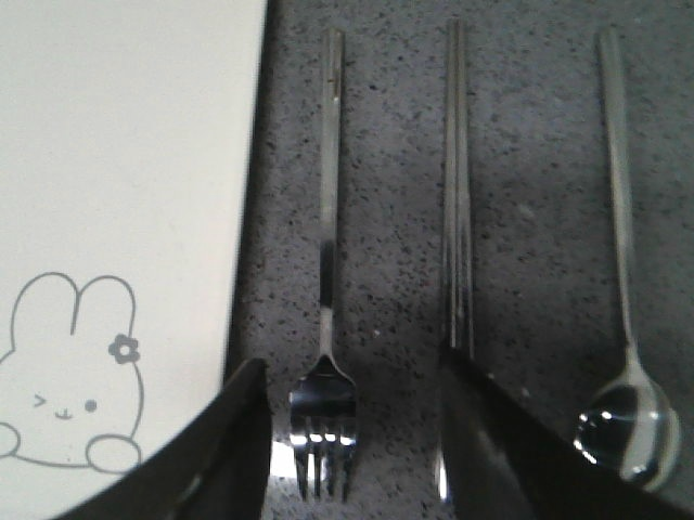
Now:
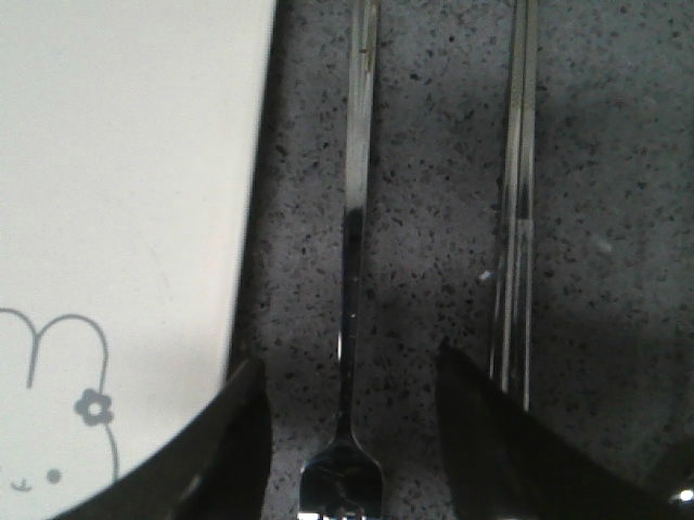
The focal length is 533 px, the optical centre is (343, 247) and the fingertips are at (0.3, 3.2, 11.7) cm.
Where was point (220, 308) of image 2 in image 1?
[225, 268]
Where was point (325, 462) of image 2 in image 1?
[310, 380]
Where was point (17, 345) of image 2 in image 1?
[63, 301]
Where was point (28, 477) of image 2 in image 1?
[69, 407]
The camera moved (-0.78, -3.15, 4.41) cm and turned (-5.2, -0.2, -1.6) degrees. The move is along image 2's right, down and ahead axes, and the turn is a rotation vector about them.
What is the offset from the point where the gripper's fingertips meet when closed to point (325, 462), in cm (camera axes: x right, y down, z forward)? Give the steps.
Match in image 1: (310, 380)
Lens distortion: small
Without the rotation = (310, 380) rotated by (5.2, 0.2, 1.6) degrees = (309, 329)
Shift in y = 329 − 462 = -133 px
Pixels from centre = 329 − 247 = 82 px
Depth = (focal length × move down − pixels from centre × move ahead) ÷ shift = (533 × (-3.15) − 82 × 4.41) ÷ (-133) = (-1678.95 − 361.62) ÷ (-133) = -2040.57 ÷ (-133) = 15.3 cm
Right of the camera = (x − centre x) × depth ÷ focal length = (325 − 343) × 15.3 ÷ 533 = -0.5 cm
Down from the camera = (y − centre y) × depth ÷ focal length = (462 − 247) × 15.3 ÷ 533 = 6.2 cm
From the fingertips = (right, down, depth) − fingertips = (-0.5, 6.2, 15.3) − (0.3, 3.2, 11.7) = (-0.8, 3.0, 3.6) cm
Between the fingers? no
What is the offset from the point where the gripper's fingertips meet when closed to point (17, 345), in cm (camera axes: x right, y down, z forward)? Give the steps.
Match in image 1: (63, 301)
Lens distortion: small
Without the rotation = (63, 301) rotated by (5.2, 0.2, 1.6) degrees = (66, 245)
Shift in y = 245 − 345 = -100 px
Pixels from centre = 245 − 247 = -2 px
Depth = (focal length × move down − pixels from centre × move ahead) ÷ shift = (533 × (-3.15) − (-2) × 4.41) ÷ (-100) = (-1678.95 − (-8.82)) ÷ (-100) = -1670.13 ÷ (-100) = 16.7 cm
Right of the camera = (x − centre x) × depth ÷ focal length = (17 − 343) × 16.7 ÷ 533 = -10.2 cm
Down from the camera = (y − centre y) × depth ÷ focal length = (345 − 247) × 16.7 ÷ 533 = 3.1 cm
From the fingertips = (right, down, depth) − fingertips = (-10.2, 3.1, 16.7) − (0.3, 3.2, 11.7) = (-10.5, -0.1, 5.0) cm
Between the fingers? no
